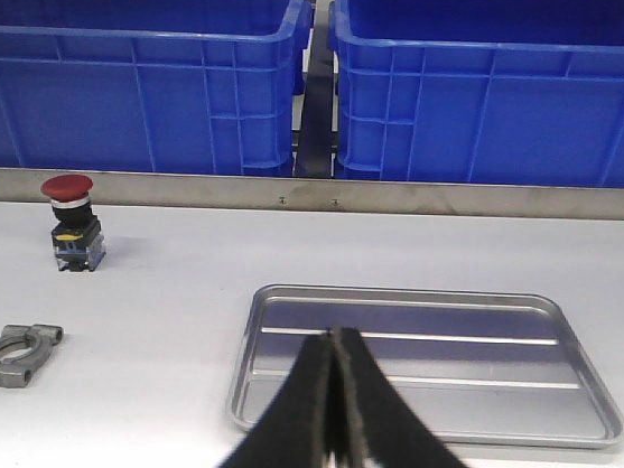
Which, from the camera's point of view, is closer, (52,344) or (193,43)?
(52,344)

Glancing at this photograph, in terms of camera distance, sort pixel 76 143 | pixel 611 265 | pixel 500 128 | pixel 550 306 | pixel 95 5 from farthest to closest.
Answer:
pixel 95 5 > pixel 76 143 > pixel 500 128 > pixel 611 265 > pixel 550 306

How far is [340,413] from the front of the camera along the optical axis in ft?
0.30

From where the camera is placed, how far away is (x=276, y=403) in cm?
8.6

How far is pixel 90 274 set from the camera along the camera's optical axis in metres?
0.47

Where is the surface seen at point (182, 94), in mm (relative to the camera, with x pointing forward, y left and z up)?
(533, 125, 134)

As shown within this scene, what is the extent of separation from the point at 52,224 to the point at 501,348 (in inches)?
16.94

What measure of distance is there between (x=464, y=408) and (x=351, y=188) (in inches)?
11.18

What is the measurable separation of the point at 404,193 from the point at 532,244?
0.442 ft

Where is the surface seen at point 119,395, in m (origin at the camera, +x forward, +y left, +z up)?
(0.353, 0.121, -0.101)

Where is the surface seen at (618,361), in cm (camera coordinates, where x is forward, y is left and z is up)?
(38.8, -21.5, -8.9)

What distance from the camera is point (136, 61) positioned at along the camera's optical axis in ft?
1.69

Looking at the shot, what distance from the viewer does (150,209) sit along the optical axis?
0.58 m

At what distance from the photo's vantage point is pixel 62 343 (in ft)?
1.30

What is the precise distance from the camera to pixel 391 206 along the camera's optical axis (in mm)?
585

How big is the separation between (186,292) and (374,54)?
268 millimetres

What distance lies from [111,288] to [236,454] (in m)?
0.41

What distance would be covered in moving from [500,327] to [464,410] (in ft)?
0.31

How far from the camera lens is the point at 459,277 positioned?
480 millimetres

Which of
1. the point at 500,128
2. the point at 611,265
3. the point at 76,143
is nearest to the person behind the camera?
the point at 611,265

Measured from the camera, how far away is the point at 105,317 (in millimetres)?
423

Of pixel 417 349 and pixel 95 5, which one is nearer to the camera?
pixel 417 349

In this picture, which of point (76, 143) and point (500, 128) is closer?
point (500, 128)
